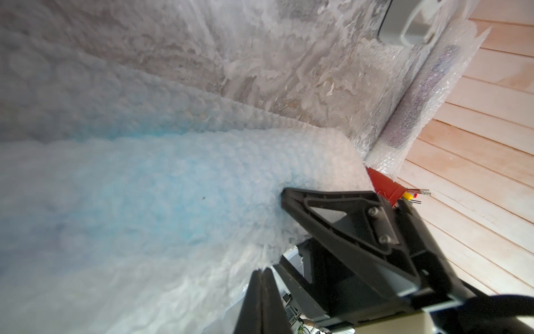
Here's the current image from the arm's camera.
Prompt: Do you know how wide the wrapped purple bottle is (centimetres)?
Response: 7.1

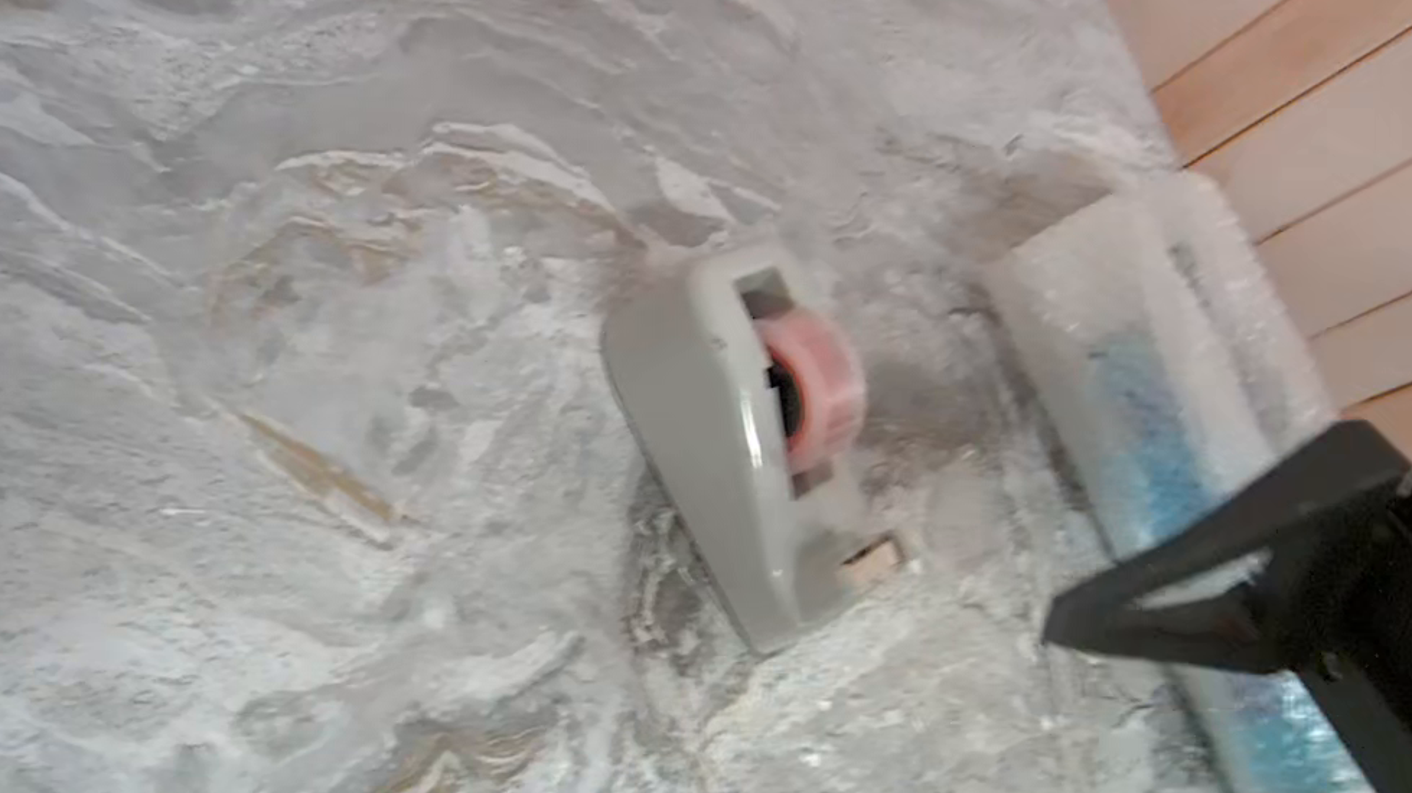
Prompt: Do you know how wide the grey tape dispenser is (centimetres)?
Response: 7.0

